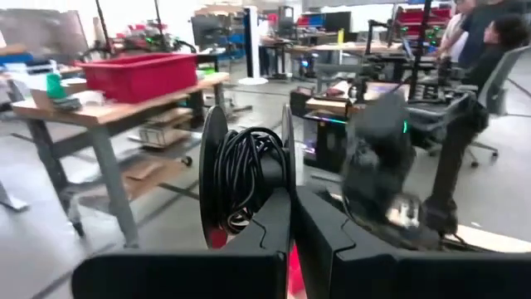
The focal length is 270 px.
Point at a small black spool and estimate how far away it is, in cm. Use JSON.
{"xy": [216, 129], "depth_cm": 12.6}
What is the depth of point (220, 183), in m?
0.115
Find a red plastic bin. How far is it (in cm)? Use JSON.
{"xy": [135, 79], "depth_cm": 140.5}
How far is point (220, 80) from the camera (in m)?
2.119
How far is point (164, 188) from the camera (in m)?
2.477
